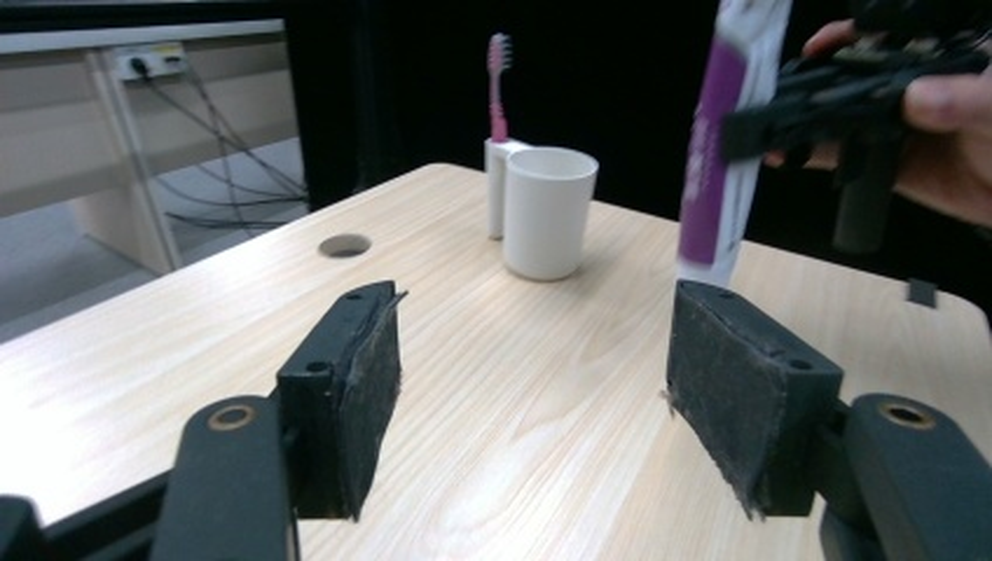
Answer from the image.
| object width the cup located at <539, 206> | 67 mm |
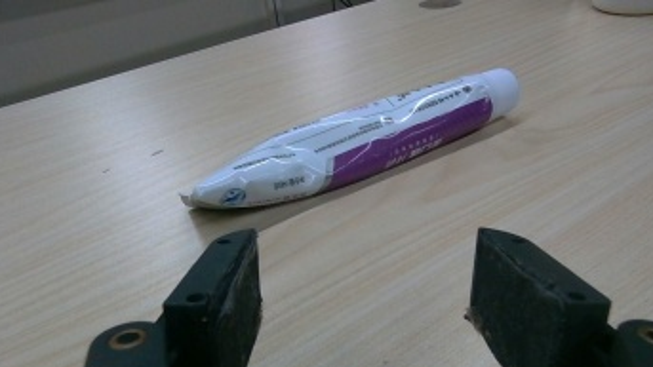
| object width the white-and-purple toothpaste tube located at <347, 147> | 35 mm |
